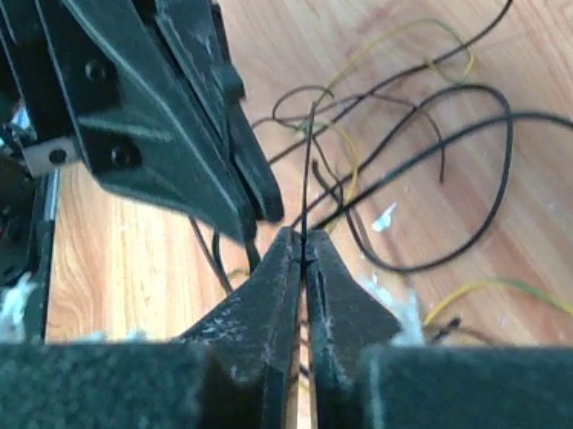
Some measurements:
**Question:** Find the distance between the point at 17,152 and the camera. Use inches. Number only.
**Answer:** 21.2

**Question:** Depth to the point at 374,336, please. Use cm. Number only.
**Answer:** 8.3

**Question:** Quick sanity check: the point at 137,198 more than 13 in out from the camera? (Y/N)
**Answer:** N

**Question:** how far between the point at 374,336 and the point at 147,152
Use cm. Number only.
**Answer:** 12.8

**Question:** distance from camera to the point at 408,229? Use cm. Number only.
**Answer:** 29.1

